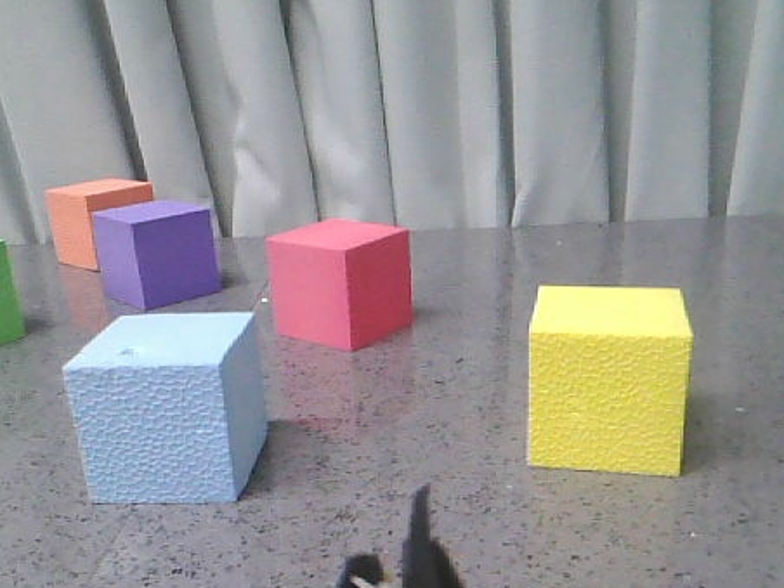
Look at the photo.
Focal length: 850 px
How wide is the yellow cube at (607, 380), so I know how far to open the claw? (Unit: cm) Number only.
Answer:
5.9
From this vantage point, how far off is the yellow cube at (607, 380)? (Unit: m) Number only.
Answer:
0.330
